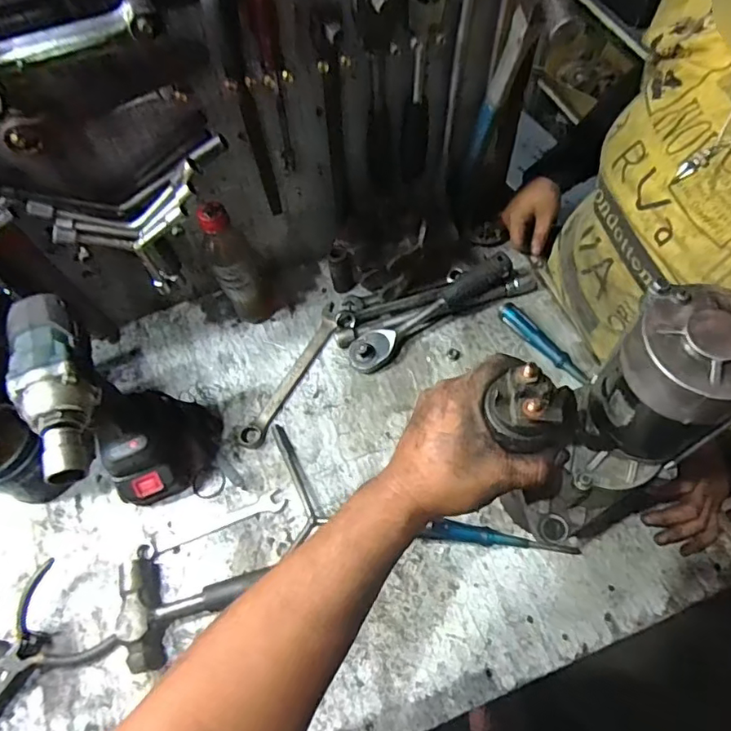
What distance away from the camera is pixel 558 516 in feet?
1.547

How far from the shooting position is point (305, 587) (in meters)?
0.371

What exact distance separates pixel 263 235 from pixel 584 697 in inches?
69.90

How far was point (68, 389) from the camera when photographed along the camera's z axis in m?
0.463

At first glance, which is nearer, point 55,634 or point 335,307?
point 55,634

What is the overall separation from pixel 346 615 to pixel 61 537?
41.7 cm

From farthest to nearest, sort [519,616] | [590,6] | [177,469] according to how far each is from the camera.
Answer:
[590,6] > [177,469] > [519,616]

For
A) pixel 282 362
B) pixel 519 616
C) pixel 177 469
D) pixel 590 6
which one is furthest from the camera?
pixel 590 6

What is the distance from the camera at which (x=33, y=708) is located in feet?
1.801

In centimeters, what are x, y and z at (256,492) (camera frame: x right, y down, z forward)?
(-12.6, 14.7, 63.8)

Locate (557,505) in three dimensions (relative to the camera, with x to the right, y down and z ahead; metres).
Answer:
(0.167, 0.122, 0.473)

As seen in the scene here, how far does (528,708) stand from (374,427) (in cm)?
159.8

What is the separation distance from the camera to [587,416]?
0.433 meters

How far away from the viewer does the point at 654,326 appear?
0.329 meters

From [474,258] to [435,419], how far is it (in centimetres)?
42.7

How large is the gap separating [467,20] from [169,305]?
0.507 metres

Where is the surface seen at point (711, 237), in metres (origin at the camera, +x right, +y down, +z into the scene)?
(0.310, -0.114, 0.483)

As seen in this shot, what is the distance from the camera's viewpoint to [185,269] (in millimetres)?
709

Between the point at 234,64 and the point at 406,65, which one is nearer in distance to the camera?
the point at 234,64

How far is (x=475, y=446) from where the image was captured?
1.296 feet

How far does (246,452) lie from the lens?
0.658 metres

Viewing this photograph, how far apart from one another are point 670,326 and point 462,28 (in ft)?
1.298

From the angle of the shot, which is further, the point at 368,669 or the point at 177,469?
the point at 177,469
